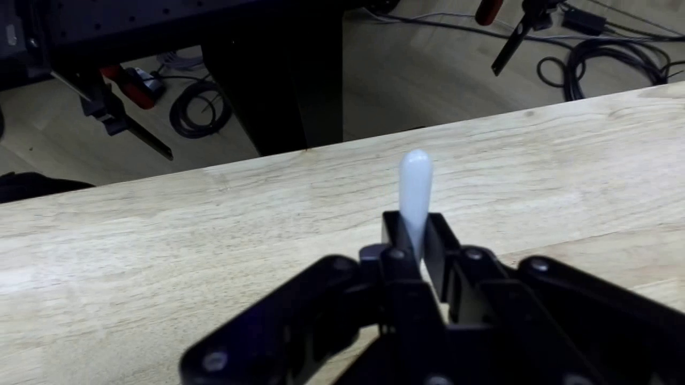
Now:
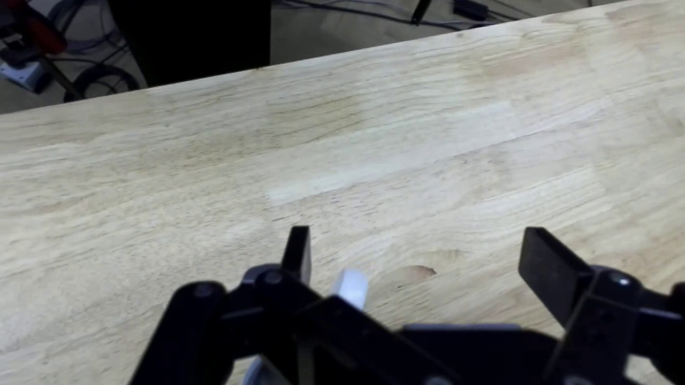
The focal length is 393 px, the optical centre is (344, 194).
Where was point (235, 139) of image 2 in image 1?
[277, 222]
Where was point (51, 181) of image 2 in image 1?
[119, 251]
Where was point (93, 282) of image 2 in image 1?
[142, 348]
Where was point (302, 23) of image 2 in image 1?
[389, 39]
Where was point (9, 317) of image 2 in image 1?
[77, 371]
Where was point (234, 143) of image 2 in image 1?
[275, 225]
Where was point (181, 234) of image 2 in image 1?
[218, 312]
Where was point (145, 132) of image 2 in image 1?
[199, 211]
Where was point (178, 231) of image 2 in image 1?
[216, 309]
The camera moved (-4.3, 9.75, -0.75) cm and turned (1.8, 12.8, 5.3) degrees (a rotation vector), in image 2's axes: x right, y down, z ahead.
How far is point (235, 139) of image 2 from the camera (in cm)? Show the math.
In image 1: (277, 222)
Lens distortion: small
Corrected for the turn = (277, 222) rotated by (-1.8, -12.8, -5.3) degrees = (185, 247)
Parallax in y = 247 − 139 = 108 px
Pixels from centre = 247 − 194 = 53 px
Depth = (focal length × move down − pixels from centre × move ahead) ÷ parallax = (393 × 9.75 − 53 × (-0.75)) ÷ 108 = (3831.75 − (-39.75)) ÷ 108 = 3871.5 ÷ 108 = 35.8 cm
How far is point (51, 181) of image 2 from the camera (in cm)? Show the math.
In image 1: (119, 251)
Lens distortion: small
Corrected for the turn = (119, 251) rotated by (-1.8, -12.8, -5.3) degrees = (-11, 304)
Parallax in y = 304 − 181 = 123 px
Pixels from centre = 304 − 194 = 110 px
Depth = (focal length × move down − pixels from centre × move ahead) ÷ parallax = (393 × 9.75 − 110 × (-0.75)) ÷ 123 = (3831.75 − (-82.5)) ÷ 123 = 3914.25 ÷ 123 = 31.8 cm
